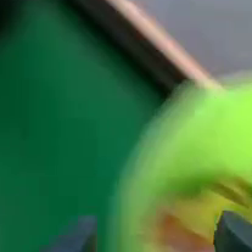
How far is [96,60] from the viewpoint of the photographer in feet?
0.984

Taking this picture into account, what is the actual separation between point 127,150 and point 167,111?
0.144 ft

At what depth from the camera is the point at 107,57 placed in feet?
0.992

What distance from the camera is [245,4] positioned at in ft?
4.997

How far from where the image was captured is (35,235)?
9.54 inches

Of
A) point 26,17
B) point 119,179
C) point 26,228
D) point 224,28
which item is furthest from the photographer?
point 224,28

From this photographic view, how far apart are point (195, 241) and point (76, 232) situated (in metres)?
0.165

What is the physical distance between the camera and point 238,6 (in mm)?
1511

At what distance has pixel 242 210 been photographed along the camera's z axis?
0.254 m

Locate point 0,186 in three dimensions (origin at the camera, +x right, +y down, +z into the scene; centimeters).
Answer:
(-8.1, 3.9, 25.0)

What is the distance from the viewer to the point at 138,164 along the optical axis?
273 mm

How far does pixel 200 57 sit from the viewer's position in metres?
1.391

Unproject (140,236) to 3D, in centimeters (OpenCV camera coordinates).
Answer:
(0.6, 4.6, 15.9)

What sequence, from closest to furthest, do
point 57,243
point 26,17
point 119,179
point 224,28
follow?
1. point 57,243
2. point 119,179
3. point 26,17
4. point 224,28

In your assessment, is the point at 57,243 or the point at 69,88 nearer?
the point at 57,243

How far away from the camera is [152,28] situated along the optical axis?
0.302 meters

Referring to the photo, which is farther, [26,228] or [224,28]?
[224,28]

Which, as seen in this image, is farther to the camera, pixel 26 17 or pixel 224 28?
pixel 224 28

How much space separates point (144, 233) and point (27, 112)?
14.7 cm

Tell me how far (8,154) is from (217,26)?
51.93 inches

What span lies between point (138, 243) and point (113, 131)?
129mm

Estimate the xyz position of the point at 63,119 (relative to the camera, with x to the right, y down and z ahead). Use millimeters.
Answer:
(-43, -4, 277)

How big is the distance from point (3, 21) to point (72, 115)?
0.078 meters
